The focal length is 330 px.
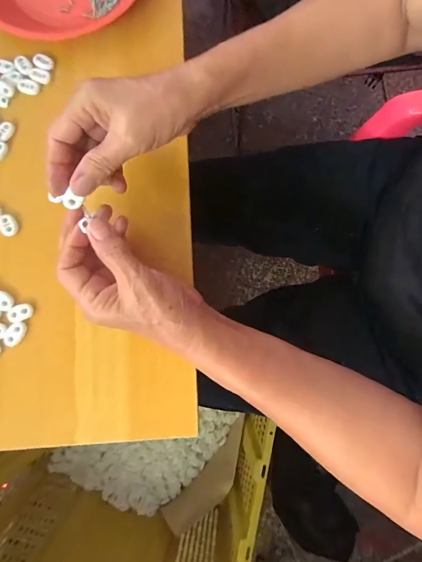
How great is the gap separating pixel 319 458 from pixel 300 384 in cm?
6.0

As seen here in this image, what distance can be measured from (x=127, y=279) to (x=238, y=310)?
27.4 cm

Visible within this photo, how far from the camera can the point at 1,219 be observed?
1.112ft

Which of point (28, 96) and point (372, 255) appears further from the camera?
point (372, 255)

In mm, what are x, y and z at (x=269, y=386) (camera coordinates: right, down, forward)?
(50, 81, 287)

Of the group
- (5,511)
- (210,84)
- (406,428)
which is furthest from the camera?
(5,511)

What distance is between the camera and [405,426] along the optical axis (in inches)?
10.95

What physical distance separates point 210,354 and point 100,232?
132 mm

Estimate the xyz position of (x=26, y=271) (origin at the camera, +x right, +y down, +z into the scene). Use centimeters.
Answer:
(-17.8, -1.5, 34.4)

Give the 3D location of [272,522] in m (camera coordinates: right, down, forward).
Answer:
(0.141, 0.504, 0.817)

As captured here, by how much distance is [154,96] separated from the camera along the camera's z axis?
23.0 cm

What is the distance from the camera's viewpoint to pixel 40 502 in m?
0.77

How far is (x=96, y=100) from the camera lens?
23.1 cm

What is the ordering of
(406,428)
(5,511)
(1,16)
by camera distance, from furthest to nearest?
(5,511)
(1,16)
(406,428)

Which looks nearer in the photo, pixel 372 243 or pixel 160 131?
pixel 160 131

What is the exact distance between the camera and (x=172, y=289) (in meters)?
0.28

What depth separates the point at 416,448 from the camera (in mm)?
269

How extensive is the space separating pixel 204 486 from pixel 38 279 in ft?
1.82

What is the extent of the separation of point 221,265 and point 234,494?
0.47m

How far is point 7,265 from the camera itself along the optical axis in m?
0.34

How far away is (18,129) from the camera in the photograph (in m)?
0.34

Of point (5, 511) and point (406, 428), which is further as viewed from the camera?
point (5, 511)

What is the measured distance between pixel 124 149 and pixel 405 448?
1.021ft
